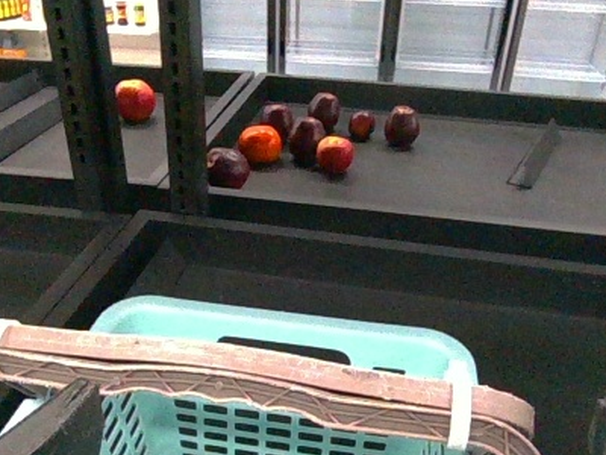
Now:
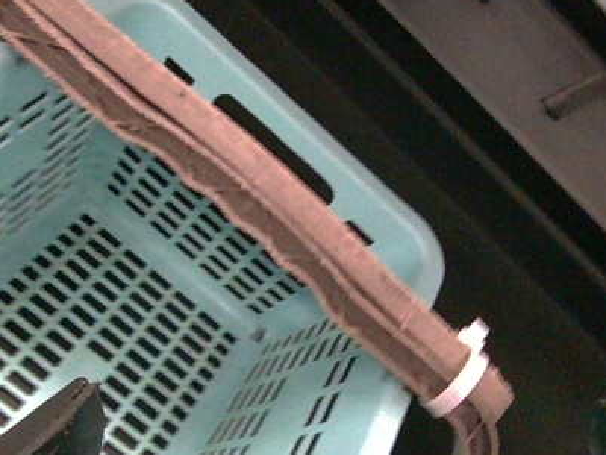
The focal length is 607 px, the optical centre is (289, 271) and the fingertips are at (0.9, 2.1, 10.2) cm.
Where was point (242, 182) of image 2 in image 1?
[205, 370]
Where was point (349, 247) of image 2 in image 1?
[308, 367]
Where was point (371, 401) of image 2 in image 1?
out of view
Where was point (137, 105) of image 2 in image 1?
[111, 367]
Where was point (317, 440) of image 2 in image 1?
out of view
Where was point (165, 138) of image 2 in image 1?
[140, 376]
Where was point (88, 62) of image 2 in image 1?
[68, 361]
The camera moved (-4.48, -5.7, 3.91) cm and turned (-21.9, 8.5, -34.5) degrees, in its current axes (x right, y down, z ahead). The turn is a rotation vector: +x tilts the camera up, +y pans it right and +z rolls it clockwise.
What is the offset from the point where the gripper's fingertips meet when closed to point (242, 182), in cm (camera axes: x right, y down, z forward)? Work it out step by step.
Same point in image 1: (205, 370)
Lens distortion: small
Without the rotation = (205, 370) rotated by (21.9, -8.5, 34.5) degrees = (138, 50)
Shift in y = 50 − 182 = -132 px
Pixels from centre = 50 − 271 = -221 px
Depth = (focal length × move down − pixels from centre × move ahead) ÷ shift = (607 × (-5.7) − (-221) × 3.91) ÷ (-132) = (-3459.9 − (-864.11)) ÷ (-132) = -2595.79 ÷ (-132) = 19.7 cm
Right of the camera = (x − centre x) × depth ÷ focal length = (242 − 289) × 19.7 ÷ 607 = -1.5 cm
Down from the camera = (y − centre y) × depth ÷ focal length = (182 − 271) × 19.7 ÷ 607 = -2.9 cm
Offset = (right, down, depth) − fingertips = (-1.5, -2.9, 19.7) − (0.9, 2.1, 10.2) = (-2.4, -5.0, 9.5) cm
Would closing now pinch that exact spot? no
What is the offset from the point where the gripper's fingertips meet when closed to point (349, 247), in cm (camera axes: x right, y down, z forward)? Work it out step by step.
Same point in image 1: (308, 367)
Lens distortion: small
Without the rotation = (308, 367) rotated by (21.9, -8.5, 34.5) degrees = (232, 112)
Shift in y = 112 − 247 = -135 px
Pixels from centre = 112 − 271 = -159 px
Depth = (focal length × move down − pixels from centre × move ahead) ÷ shift = (607 × (-5.7) − (-159) × 3.91) ÷ (-135) = (-3459.9 − (-621.69)) ÷ (-135) = -2838.21 ÷ (-135) = 21.0 cm
Right of the camera = (x − centre x) × depth ÷ focal length = (349 − 289) × 21.0 ÷ 607 = 2.1 cm
Down from the camera = (y − centre y) × depth ÷ focal length = (247 − 271) × 21.0 ÷ 607 = -0.8 cm
Offset = (right, down, depth) − fingertips = (2.1, -0.8, 21.0) − (0.9, 2.1, 10.2) = (1.2, -2.9, 10.8) cm
Would closing now pinch that exact spot? no
